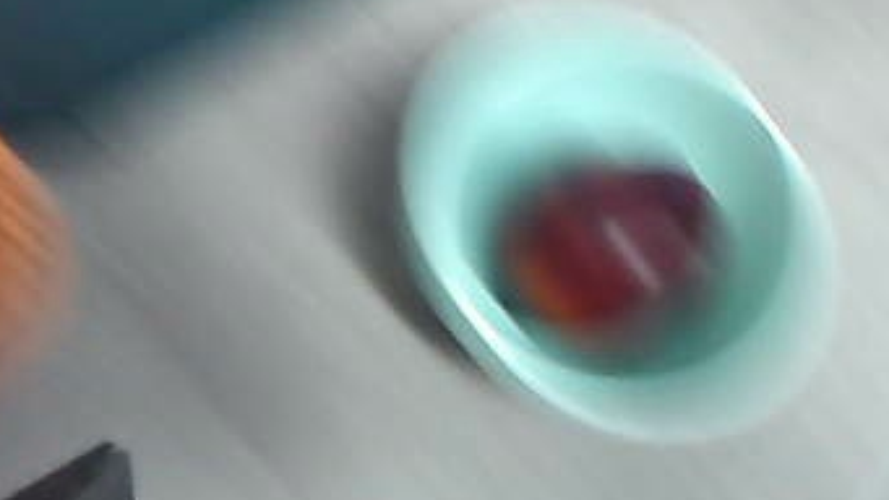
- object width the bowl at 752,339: 16.3 centimetres.
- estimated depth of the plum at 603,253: 33.0 centimetres.
